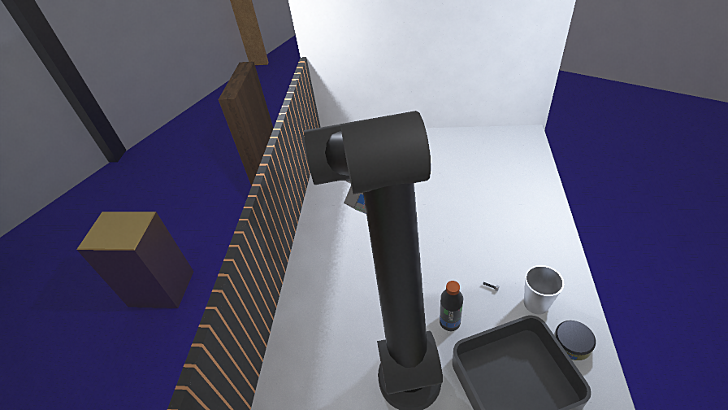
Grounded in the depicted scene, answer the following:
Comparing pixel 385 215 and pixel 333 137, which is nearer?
pixel 385 215

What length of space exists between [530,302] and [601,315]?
178 millimetres

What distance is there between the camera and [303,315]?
3.737ft

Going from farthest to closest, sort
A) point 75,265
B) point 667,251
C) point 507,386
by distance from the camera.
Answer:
point 75,265
point 667,251
point 507,386

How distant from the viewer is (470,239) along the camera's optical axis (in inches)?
49.55

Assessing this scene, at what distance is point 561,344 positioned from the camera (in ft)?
3.24

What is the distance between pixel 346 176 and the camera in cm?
83.9

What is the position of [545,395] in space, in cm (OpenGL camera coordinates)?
(38.8, -40.7, -94.2)

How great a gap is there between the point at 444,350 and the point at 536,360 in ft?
0.68

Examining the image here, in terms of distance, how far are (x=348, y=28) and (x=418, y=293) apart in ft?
3.12

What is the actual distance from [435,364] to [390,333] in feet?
0.41

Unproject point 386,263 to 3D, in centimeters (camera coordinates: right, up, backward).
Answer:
(3.7, -9.7, -73.8)

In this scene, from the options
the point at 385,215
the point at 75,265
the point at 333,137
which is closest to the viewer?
the point at 385,215

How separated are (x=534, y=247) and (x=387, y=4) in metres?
0.83

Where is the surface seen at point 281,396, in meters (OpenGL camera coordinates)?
(-0.187, -0.433, -0.998)

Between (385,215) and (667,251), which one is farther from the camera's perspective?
(667,251)

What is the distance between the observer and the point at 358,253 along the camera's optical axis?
4.142 feet

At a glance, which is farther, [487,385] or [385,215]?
[487,385]

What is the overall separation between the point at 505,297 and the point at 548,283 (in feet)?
0.35

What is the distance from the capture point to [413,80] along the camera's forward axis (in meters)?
1.51

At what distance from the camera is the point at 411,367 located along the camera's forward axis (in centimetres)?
87.6

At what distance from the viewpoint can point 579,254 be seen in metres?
1.19

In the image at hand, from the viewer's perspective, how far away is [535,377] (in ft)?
3.19
